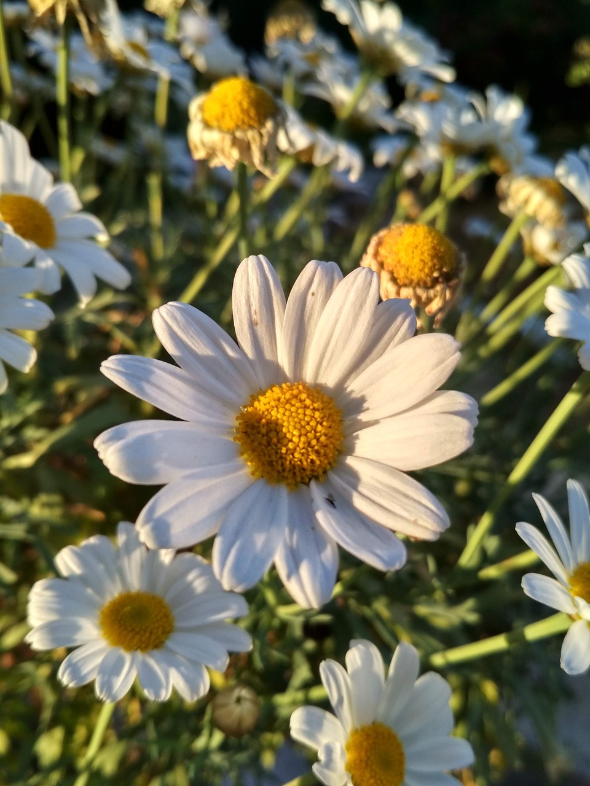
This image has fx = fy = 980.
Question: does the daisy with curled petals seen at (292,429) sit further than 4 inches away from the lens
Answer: yes

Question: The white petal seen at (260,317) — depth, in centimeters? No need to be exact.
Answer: 14 centimeters or so.

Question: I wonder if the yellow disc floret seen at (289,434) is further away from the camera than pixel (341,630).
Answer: no

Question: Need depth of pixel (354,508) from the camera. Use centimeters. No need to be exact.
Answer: The depth is 14 centimeters.

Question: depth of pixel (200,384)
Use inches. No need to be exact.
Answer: 6 inches from the camera.

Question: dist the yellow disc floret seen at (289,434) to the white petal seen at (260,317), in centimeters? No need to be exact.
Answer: I'd say 2 centimeters.

